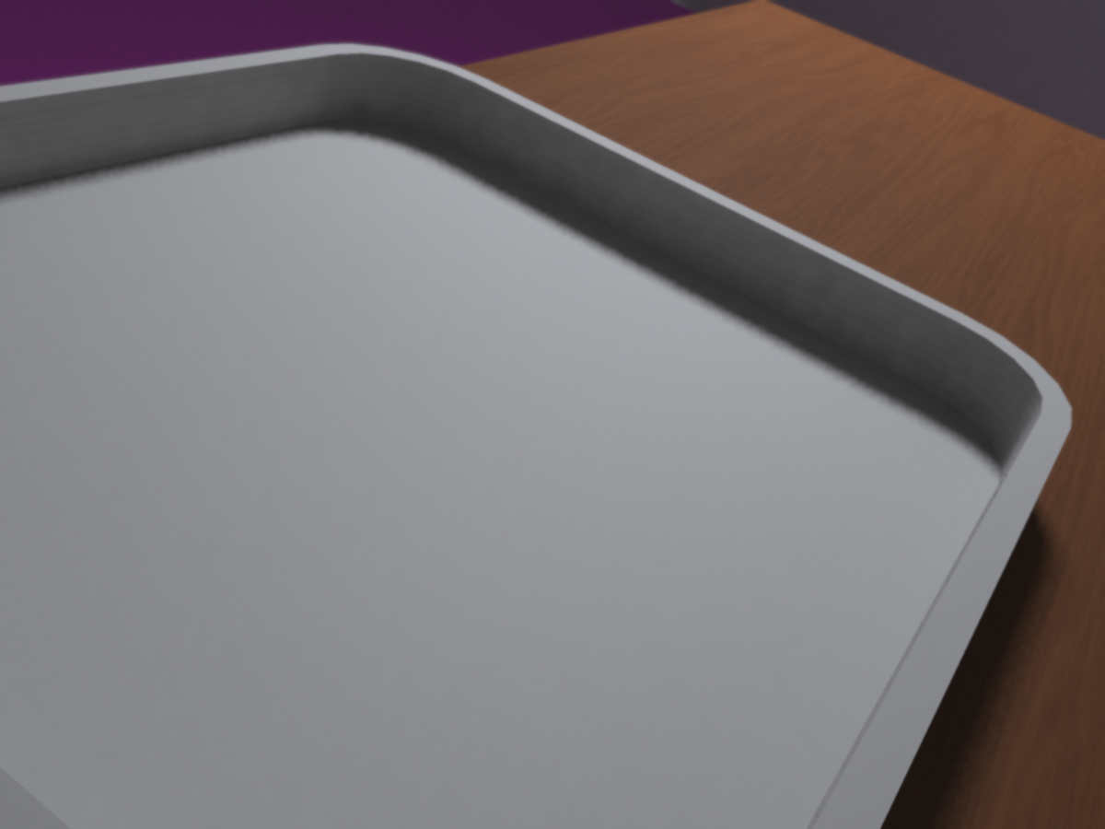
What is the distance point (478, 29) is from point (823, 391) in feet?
12.057

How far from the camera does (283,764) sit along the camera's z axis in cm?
16.0

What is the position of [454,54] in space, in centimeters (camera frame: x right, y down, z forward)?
(-29.0, -106.4, 345.1)

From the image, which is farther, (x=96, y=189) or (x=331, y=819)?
(x=96, y=189)

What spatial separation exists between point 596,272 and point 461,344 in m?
0.066

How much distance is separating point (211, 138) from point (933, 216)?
27.8 cm

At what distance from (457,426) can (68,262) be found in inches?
3.59

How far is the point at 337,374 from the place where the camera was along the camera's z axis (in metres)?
0.242

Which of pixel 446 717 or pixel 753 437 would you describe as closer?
pixel 446 717

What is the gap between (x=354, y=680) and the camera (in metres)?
0.176

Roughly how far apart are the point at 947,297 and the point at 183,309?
251mm

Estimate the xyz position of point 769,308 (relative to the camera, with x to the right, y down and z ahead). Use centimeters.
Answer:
(6.2, -3.0, 33.1)

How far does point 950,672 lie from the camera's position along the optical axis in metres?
0.183

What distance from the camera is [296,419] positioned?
0.225m

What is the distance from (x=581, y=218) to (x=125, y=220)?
0.133 metres

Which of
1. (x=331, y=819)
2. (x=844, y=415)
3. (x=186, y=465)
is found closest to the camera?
(x=331, y=819)

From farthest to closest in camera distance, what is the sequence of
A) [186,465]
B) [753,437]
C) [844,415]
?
[844,415]
[753,437]
[186,465]

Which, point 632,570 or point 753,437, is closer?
point 632,570

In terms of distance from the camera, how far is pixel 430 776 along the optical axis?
0.165 meters

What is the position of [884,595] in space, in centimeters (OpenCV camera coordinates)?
(6.6, 3.6, 23.2)

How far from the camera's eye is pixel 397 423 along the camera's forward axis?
23.4 centimetres

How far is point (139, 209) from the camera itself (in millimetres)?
277

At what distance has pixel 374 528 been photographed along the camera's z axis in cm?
20.5
